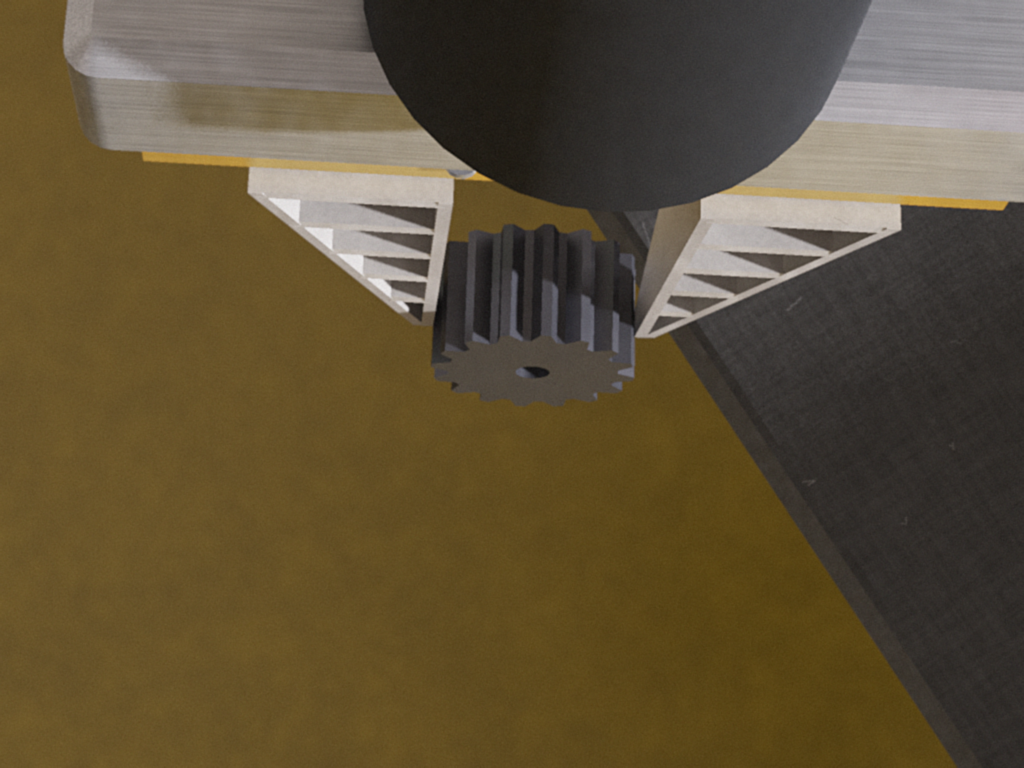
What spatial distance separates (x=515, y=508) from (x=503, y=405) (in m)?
0.067

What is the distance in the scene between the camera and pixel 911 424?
0.566m

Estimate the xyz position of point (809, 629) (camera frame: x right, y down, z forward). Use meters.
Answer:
(0.188, 0.155, 1.489)

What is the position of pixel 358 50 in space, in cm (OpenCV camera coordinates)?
(-2.0, -4.3, 30.3)

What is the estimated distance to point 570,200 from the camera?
293mm

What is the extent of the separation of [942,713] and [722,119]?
1.030 feet

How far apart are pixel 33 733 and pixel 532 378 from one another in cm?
111.9

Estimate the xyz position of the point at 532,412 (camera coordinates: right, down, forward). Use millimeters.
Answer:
(13, 18, 1514)

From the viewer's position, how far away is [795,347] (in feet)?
1.868

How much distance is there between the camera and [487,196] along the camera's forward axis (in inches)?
60.73

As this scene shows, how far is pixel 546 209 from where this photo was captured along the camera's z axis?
1.541 meters

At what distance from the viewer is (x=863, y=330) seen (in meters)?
0.571

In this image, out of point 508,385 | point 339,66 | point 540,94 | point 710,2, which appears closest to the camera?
point 710,2

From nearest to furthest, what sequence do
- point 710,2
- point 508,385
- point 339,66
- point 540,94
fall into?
point 710,2 → point 540,94 → point 339,66 → point 508,385

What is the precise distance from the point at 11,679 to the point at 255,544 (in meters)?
0.174

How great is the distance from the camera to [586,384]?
41.7 centimetres

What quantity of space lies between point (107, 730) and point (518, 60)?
1.258m

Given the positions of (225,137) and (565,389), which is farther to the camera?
(565,389)

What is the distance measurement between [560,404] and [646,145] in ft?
0.502

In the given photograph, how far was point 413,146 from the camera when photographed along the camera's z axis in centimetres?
32.0

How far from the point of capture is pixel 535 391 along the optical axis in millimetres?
421

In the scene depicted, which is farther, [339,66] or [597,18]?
[339,66]
